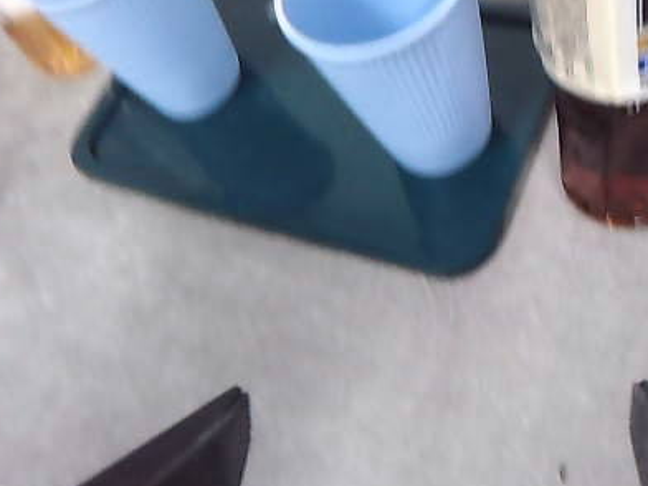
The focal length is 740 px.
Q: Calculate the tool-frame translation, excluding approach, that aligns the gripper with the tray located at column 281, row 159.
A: 8.4 cm to the left, then 3.8 cm down
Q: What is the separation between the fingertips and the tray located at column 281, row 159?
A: About 30.1 cm
